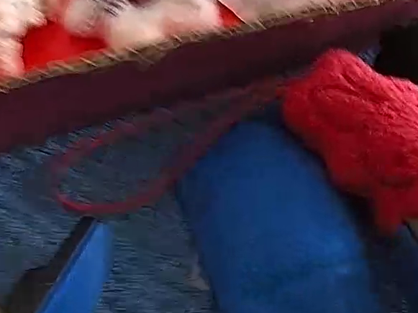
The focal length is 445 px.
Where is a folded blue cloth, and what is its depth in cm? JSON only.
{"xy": [278, 243], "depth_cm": 11.6}
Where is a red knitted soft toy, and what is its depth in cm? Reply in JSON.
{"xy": [386, 143], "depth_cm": 11.9}
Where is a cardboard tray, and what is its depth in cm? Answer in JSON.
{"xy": [138, 82], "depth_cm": 13.0}
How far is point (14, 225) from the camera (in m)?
0.119
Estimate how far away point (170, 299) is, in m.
0.111
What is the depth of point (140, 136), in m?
0.146
